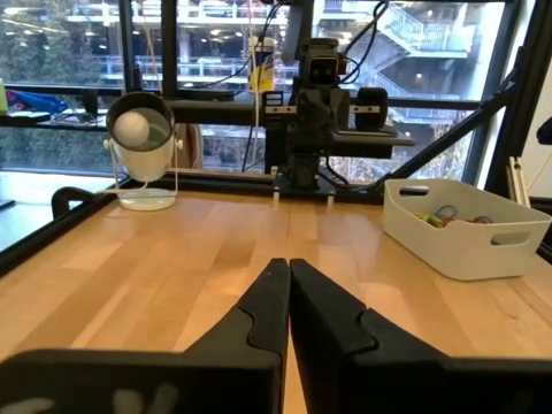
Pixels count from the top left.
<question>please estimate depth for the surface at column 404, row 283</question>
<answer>Around 477 millimetres</answer>
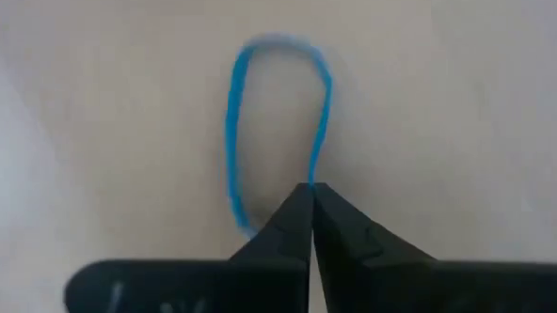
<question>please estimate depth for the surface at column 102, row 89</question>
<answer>Around 112 millimetres</answer>
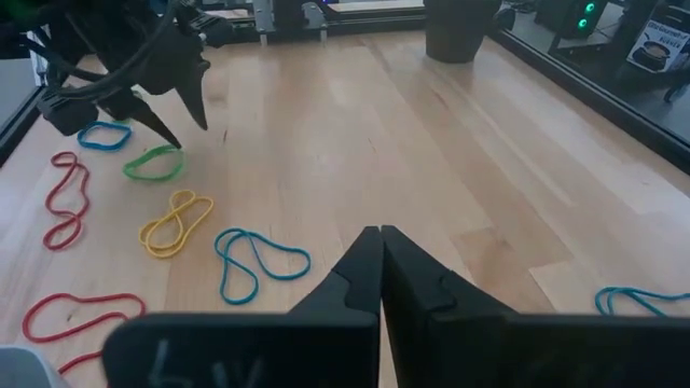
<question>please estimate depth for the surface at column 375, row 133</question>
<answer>Around 426 millimetres</answer>
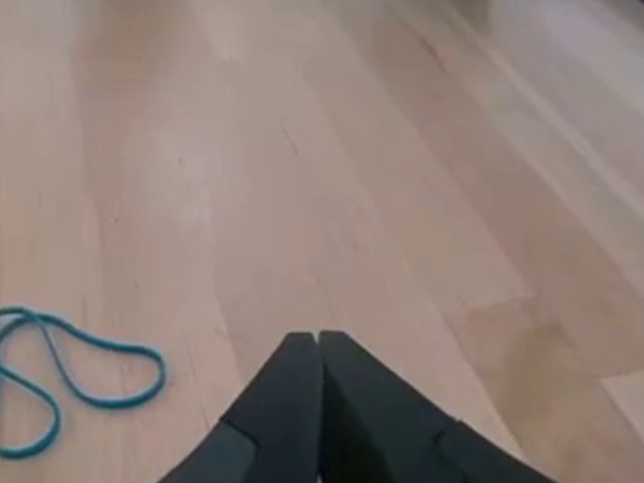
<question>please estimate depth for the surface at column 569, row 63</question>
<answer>Around 497 millimetres</answer>
